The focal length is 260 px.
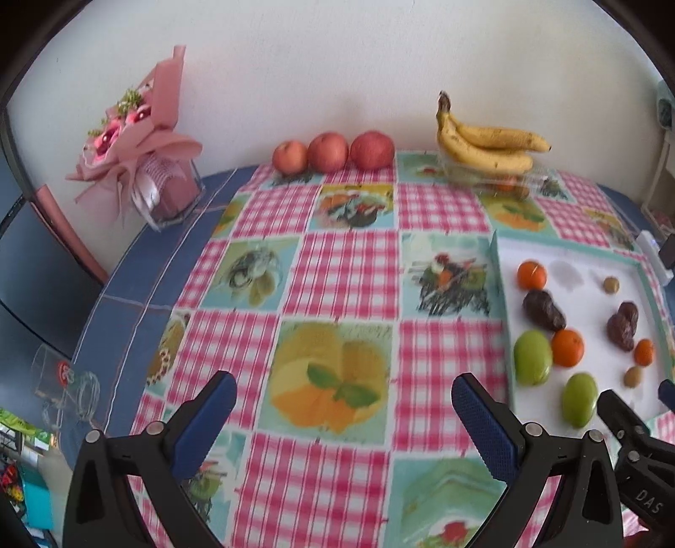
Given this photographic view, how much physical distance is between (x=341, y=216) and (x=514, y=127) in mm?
396

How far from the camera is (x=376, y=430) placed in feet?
0.615

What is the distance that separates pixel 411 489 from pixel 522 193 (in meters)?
0.410

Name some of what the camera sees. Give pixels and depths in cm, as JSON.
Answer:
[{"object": "checked tablecloth", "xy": [345, 273], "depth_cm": 28.2}]

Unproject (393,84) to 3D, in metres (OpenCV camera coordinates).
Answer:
(0.091, -0.372, 0.335)

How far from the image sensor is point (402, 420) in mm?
189

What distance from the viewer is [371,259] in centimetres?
28.9

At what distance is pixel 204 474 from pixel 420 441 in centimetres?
19.6

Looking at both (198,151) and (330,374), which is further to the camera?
(198,151)

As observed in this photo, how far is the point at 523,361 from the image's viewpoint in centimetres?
16.7

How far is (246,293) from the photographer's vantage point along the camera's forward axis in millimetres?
289

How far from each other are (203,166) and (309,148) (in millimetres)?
308

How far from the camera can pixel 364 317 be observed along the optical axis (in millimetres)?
249

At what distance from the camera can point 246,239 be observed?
34.3 centimetres

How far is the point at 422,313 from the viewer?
24.1 centimetres

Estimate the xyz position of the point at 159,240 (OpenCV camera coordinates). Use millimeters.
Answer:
(-357, -111, 406)

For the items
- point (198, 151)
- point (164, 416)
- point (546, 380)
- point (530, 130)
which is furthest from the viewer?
point (530, 130)

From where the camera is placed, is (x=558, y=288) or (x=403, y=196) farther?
(x=403, y=196)
